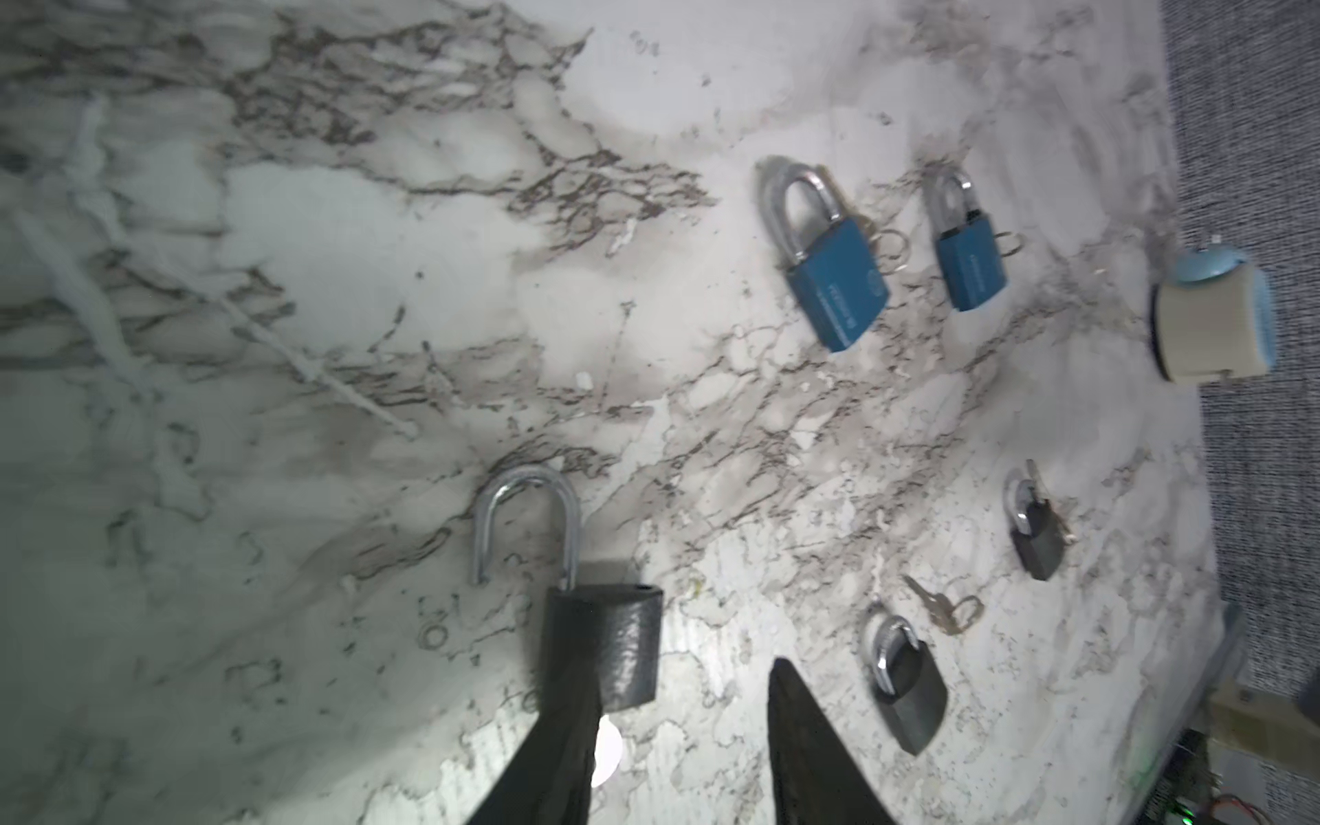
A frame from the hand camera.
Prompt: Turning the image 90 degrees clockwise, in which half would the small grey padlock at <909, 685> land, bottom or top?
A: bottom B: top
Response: A

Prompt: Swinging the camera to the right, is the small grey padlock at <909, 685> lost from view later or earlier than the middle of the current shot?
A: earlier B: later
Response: B

